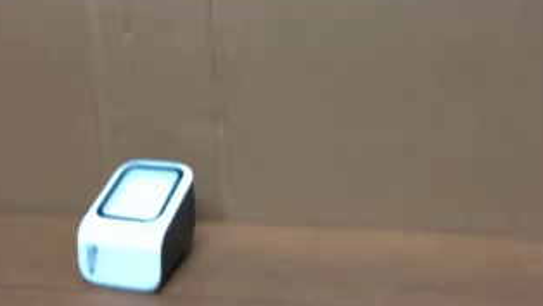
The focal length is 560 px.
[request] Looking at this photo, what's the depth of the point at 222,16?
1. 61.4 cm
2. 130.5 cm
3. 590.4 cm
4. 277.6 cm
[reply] 1
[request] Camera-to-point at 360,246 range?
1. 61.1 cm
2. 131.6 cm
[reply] 1
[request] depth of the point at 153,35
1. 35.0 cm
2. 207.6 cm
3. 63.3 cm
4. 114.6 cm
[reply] 3
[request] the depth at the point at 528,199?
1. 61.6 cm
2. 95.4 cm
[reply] 1
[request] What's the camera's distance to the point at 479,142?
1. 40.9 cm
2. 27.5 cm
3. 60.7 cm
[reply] 3
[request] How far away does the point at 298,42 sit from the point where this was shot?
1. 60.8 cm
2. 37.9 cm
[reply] 1
